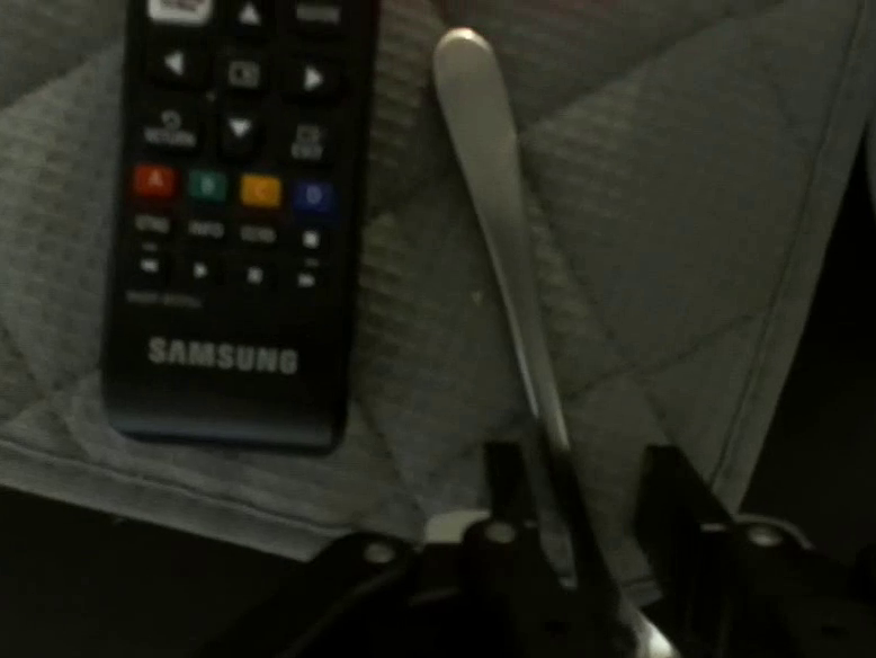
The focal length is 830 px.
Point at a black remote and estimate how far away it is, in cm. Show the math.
Location: (246, 69)
Edge pixels: (118, 209), (361, 228)
Apparent size = √((361 - 118)² + (228 - 209)²) = 244 px
True size ≈ 4.2 cm
Distance = focal length · true size / apparent size = 830 · 4.2 / 244 = 14.3 cm
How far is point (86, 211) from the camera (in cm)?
16.2
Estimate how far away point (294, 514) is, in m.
0.171
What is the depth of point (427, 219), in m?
0.167
